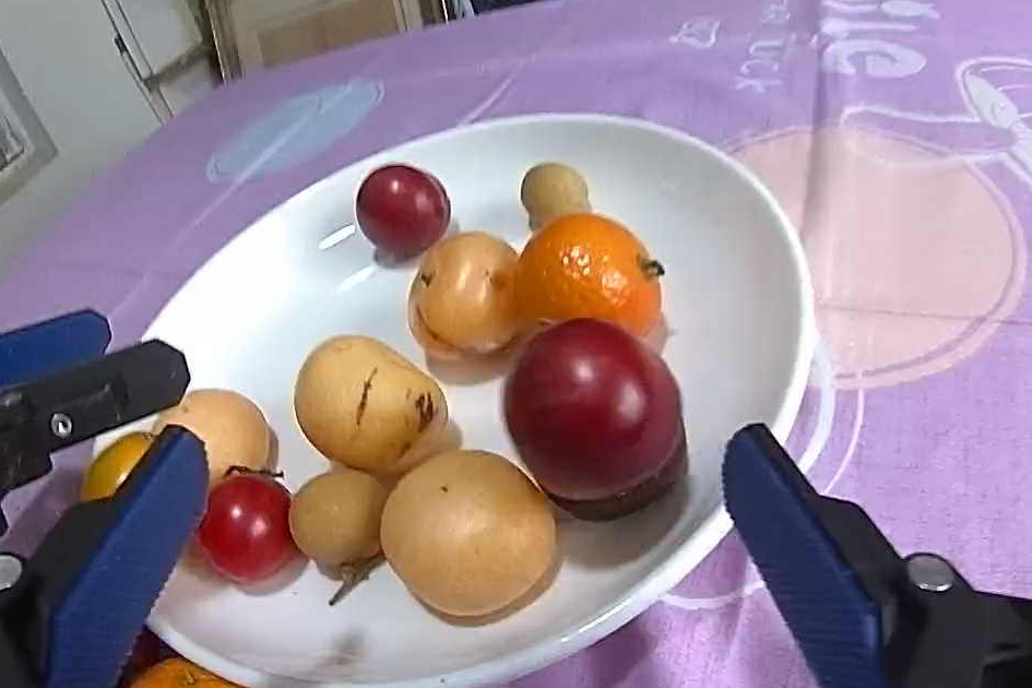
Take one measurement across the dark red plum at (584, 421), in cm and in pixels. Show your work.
True span ≈ 3.9 cm
Opposite edges: (516, 452), (676, 380)
Span in the image = √((676 − 516)² + (452 − 380)²) = 175 px
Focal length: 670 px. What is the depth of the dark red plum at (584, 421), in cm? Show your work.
Depth = focal length × true span / span in the image = 670 × 3.9 / 175 = 14.9 cm
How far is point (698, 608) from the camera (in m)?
0.145
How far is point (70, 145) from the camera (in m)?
1.316
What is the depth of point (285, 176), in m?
0.457
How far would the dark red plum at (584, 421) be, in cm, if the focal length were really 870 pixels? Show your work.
Depth = focal length × true span / span in the image = 870 × 3.9 / 175 = 19.4 cm
